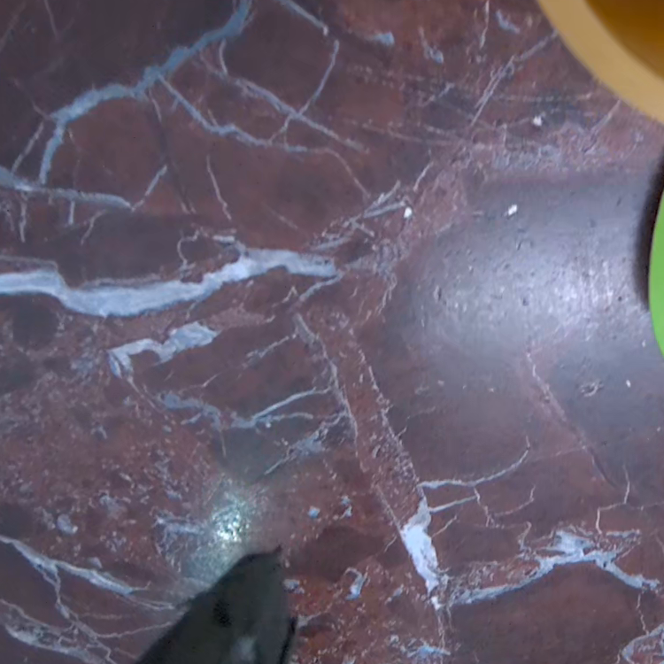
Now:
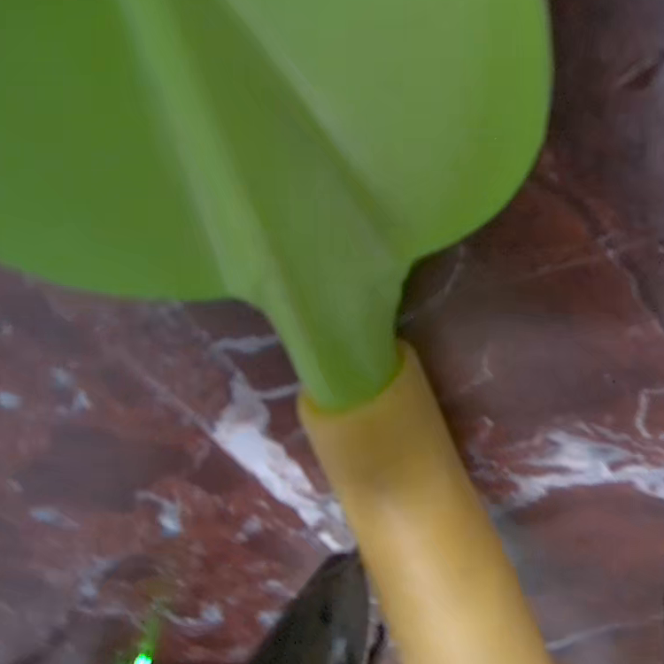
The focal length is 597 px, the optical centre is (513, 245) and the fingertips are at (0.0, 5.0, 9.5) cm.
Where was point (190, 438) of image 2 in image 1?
[388, 533]
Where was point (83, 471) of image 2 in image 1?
[326, 554]
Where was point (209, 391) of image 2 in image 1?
[408, 507]
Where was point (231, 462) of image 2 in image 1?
[403, 548]
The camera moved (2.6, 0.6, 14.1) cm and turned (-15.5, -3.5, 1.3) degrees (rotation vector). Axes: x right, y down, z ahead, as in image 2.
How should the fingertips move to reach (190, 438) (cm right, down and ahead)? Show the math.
Match in image 1: (388, 533)
Lens distortion: small
With the camera's turn undone = (388, 533) rotated by (15.5, 3.5, -1.3) degrees = (439, 353)
Disparity in x = 439 − 190 = 249 px
Pixels from centre = 439 − 513 = -74 px
Depth = (focal length × move right − pixels from centre × move ahead) ÷ disparity = (597 × 2.6 − (-74) × 14.1) ÷ 249 = (1552.2 − (-1043.4)) ÷ 249 = 2595.6 ÷ 249 = 10.4 cm
Right of the camera ≈ -5.6 cm
Down from the camera ≈ 3.2 cm
Offset = (right, down, depth) − fingertips = (-5.6, 3.2, 10.4) − (0.0, 5.0, 9.5) = (-5.6, -1.8, 0.9) cm
Between the fingers? no
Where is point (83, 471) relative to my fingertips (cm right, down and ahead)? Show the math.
Match in image 1: (326, 554)
Lens distortion: small
With the camera's turn undone = (326, 554) rotated by (15.5, 3.5, -1.3) degrees = (385, 371)
Disparity in x = 385 − 83 = 302 px
Pixels from centre = 385 − 513 = -128 px
Depth = (focal length × move right − pixels from centre × move ahead) ÷ disparity = (597 × 2.6 − (-128) × 14.1) ÷ 302 = (1552.2 − (-1804.8)) ÷ 302 = 3357 ÷ 302 = 11.1 cm
Right of the camera ≈ -8.0 cm
Down from the camera ≈ 3.9 cm
Offset = (right, down, depth) − fingertips = (-8.0, 3.9, 11.1) − (0.0, 5.0, 9.5) = (-8.0, -1.1, 1.6) cm
Between the fingers? no
